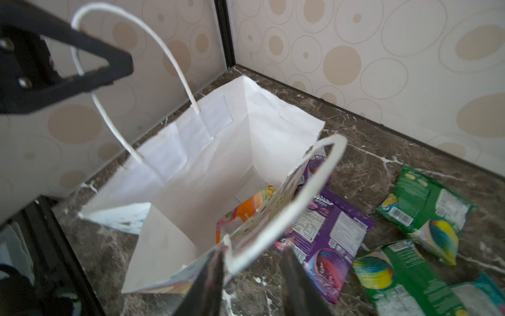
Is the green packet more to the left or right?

right

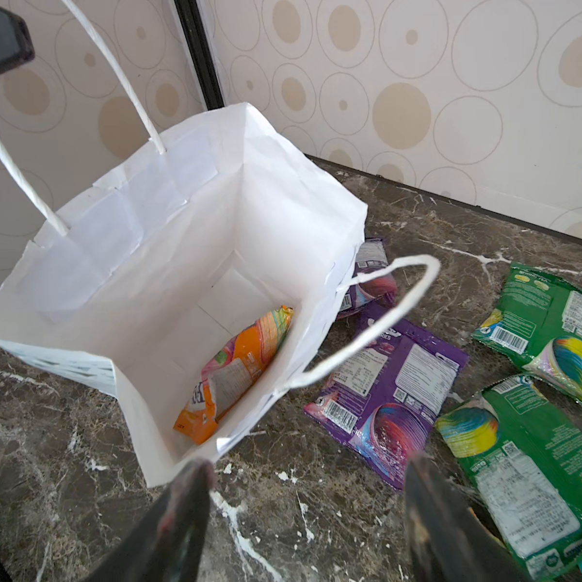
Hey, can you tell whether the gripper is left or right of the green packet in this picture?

left

